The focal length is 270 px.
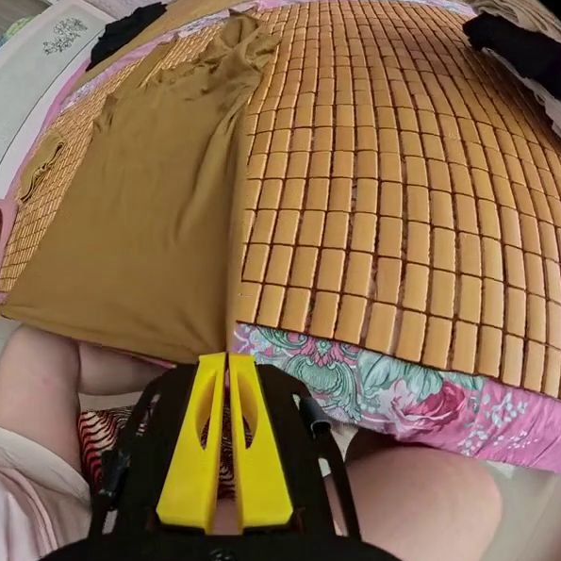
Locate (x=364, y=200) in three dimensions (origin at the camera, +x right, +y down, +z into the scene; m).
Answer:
(0.077, -0.074, 0.241)

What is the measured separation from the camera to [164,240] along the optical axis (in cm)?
29.2

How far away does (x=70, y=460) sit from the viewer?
0.224 m

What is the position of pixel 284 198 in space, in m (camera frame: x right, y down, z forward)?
(0.006, -0.081, 0.265)

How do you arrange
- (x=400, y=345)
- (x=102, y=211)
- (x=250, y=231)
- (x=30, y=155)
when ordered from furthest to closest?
(x=30, y=155)
(x=102, y=211)
(x=250, y=231)
(x=400, y=345)

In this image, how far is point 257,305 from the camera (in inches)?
9.33

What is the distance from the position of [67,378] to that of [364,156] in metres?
0.533

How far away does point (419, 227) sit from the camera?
8.61 inches

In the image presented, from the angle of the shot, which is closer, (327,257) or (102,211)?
(327,257)

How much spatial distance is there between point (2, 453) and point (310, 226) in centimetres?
45.4

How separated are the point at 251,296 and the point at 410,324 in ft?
0.447

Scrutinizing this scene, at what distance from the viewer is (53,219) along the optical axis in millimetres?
434

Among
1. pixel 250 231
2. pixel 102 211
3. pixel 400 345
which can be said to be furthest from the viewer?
pixel 102 211

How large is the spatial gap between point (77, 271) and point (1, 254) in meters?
0.595

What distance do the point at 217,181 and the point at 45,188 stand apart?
611 mm

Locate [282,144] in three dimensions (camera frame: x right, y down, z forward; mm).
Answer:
(8, -152, 290)

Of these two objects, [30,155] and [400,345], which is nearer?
[400,345]

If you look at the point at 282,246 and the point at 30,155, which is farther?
the point at 30,155

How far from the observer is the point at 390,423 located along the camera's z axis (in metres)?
0.191

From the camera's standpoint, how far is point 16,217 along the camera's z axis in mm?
586

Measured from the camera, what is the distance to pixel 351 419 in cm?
19.7

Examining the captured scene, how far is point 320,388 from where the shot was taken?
20.9 centimetres

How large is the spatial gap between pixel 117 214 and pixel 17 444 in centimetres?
35.7
